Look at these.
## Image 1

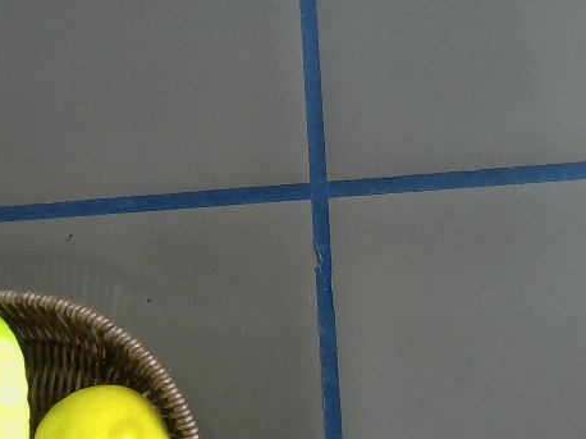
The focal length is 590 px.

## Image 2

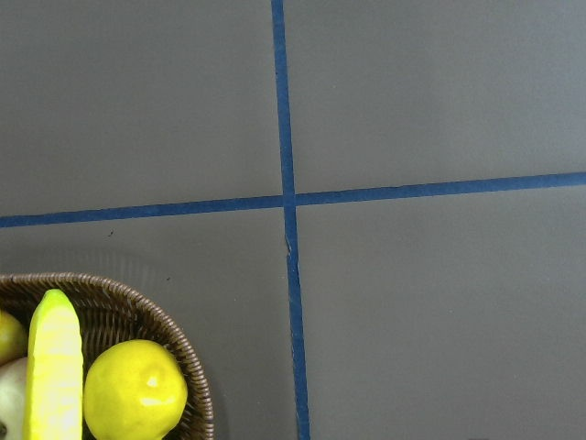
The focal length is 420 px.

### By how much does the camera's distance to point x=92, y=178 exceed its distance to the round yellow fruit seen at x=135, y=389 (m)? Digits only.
0.083

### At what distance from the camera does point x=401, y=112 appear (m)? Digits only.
0.347

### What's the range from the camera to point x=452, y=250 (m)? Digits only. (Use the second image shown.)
0.340

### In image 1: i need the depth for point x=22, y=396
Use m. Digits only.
0.317

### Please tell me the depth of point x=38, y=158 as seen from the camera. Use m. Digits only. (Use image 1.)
0.380

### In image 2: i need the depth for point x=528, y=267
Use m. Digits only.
0.334

